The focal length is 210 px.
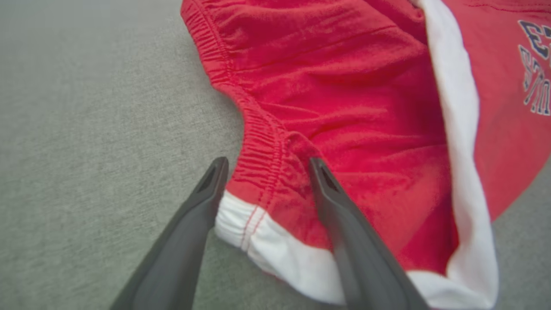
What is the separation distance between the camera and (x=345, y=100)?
0.135 metres

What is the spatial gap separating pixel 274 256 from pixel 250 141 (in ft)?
0.173

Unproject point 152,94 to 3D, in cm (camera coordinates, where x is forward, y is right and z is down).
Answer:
(15.2, -8.8, -3.9)

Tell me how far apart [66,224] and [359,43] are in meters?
0.190

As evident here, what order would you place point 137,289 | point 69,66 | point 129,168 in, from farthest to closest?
point 69,66, point 129,168, point 137,289

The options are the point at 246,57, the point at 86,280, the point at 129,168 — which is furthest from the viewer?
the point at 246,57

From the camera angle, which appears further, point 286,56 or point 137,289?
point 286,56

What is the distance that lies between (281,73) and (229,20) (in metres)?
0.050

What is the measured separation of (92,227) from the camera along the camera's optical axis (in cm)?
10.3

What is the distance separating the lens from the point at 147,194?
4.43 inches

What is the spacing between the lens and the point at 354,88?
0.134 m

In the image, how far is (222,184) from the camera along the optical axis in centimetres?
9.0

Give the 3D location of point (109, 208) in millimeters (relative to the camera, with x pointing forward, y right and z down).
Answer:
(108, -85, 31)

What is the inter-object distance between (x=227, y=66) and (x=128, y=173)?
0.294 feet

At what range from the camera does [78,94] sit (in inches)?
6.13

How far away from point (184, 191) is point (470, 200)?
0.136 meters

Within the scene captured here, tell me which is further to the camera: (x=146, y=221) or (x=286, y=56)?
(x=286, y=56)

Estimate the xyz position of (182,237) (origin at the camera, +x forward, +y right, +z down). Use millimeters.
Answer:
(64, -28, 27)

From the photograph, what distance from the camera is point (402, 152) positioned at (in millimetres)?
122

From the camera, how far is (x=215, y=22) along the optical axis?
0.146m

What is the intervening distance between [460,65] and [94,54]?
270mm

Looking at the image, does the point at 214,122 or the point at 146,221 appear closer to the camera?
the point at 146,221

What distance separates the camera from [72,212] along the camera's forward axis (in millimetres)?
106
